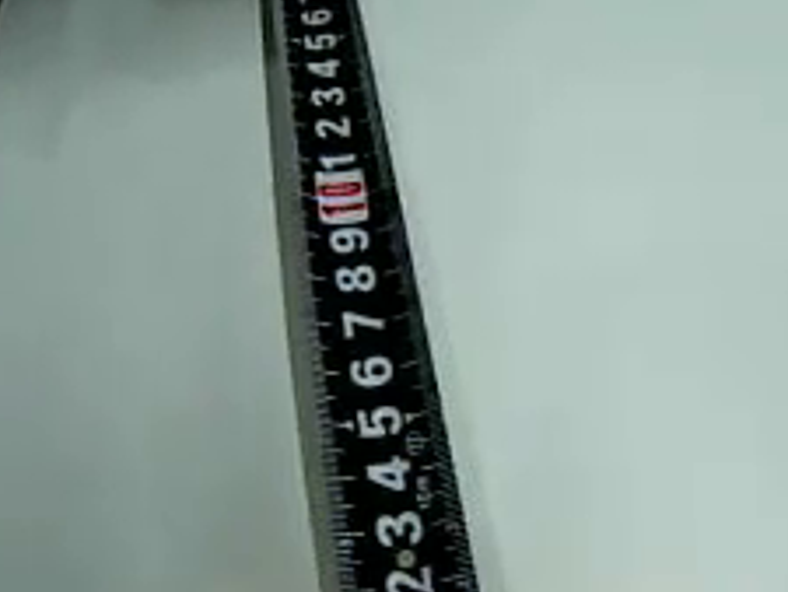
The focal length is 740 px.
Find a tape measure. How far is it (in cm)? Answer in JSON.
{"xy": [390, 499], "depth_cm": 11.9}
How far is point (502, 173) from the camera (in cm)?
17.5
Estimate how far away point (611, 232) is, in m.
0.167
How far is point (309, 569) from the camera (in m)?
0.137
